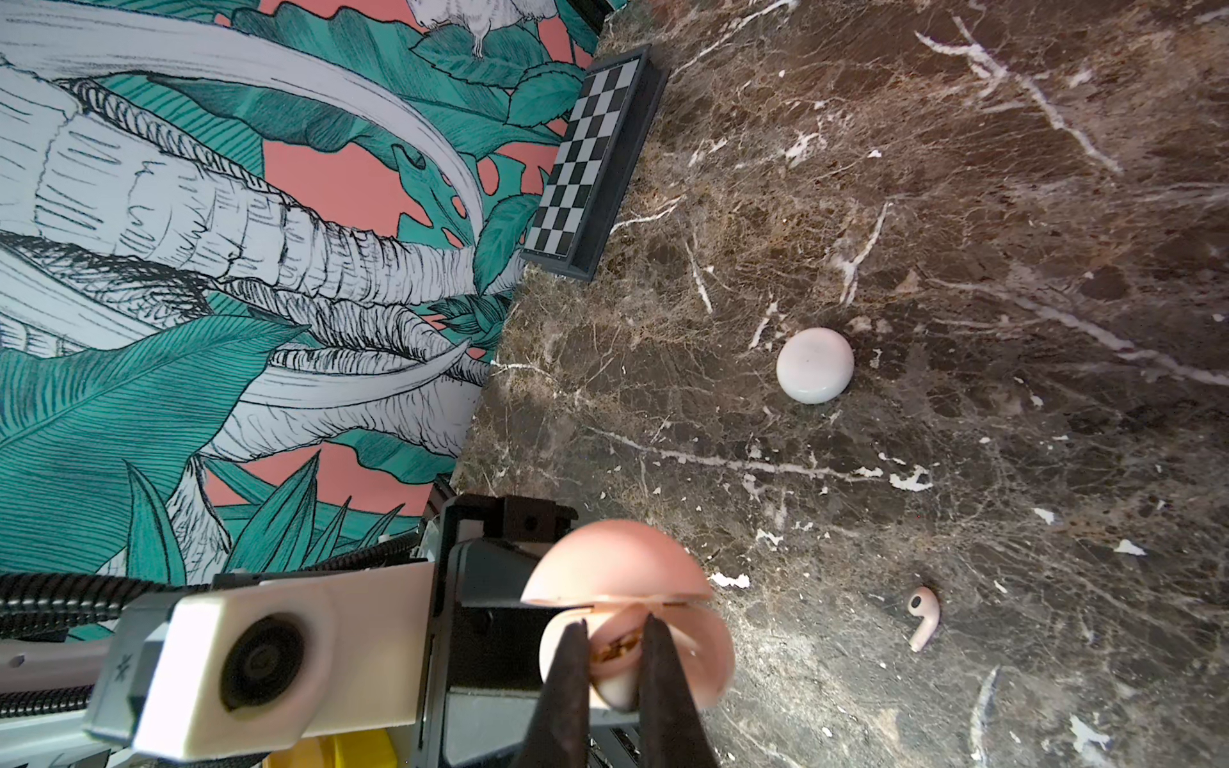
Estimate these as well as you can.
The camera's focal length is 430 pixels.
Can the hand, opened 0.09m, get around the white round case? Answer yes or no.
yes

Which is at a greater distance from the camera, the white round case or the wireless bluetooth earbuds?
the white round case

